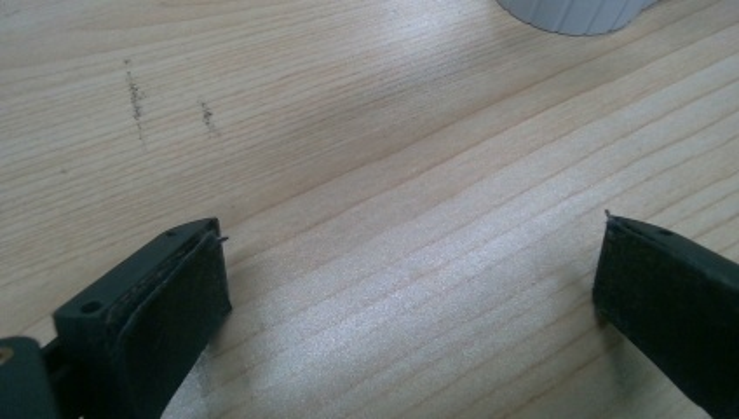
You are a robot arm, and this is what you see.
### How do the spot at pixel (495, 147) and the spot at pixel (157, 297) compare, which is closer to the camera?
spot at pixel (157, 297)

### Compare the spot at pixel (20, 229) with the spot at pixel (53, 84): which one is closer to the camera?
spot at pixel (20, 229)

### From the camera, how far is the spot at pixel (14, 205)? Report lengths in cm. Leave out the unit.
10.7

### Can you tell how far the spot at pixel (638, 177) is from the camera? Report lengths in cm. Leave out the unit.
10.9

